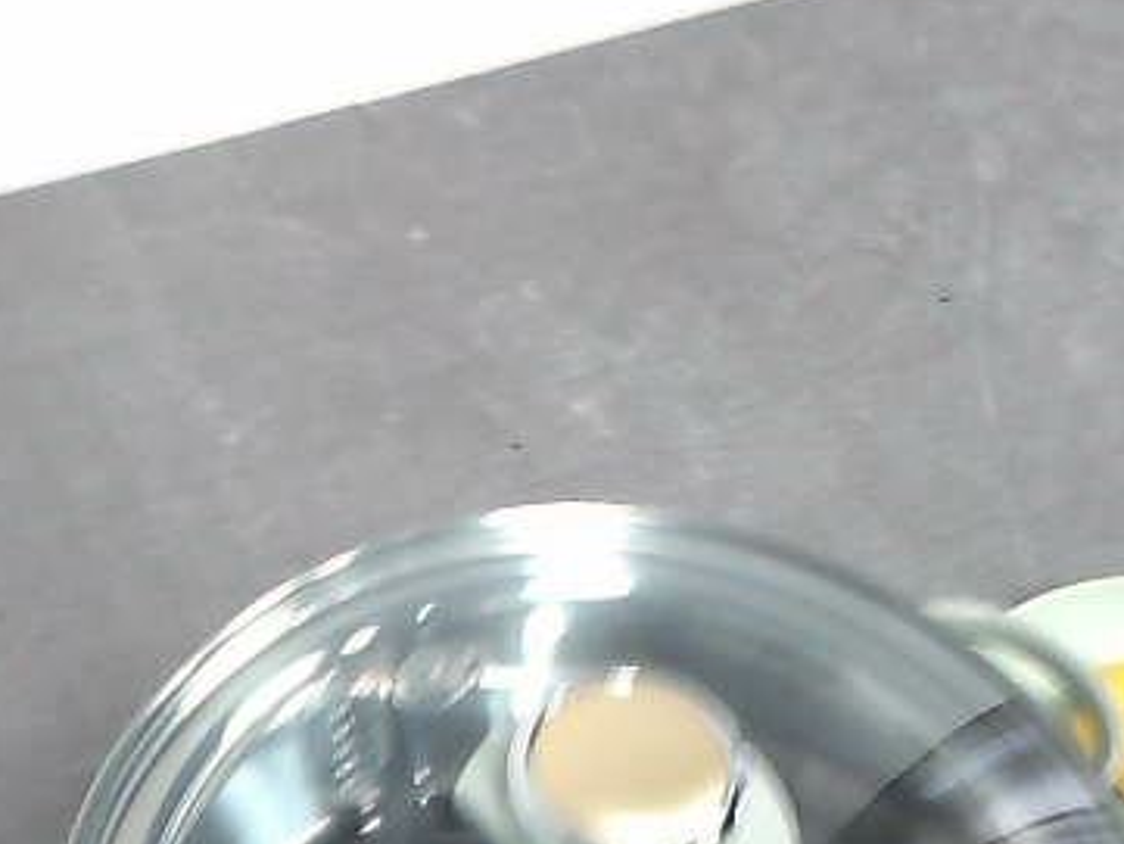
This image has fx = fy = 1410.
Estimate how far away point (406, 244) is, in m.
0.72
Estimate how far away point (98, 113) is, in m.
0.76
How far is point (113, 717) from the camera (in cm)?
52.3
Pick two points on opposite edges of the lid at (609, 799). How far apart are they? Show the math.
Real size ≈ 23.7 cm
Opposite edges: (100, 772), (1120, 828)
Size in the image = √((1120 − 100)² + (828 − 772)²) = 1022 px
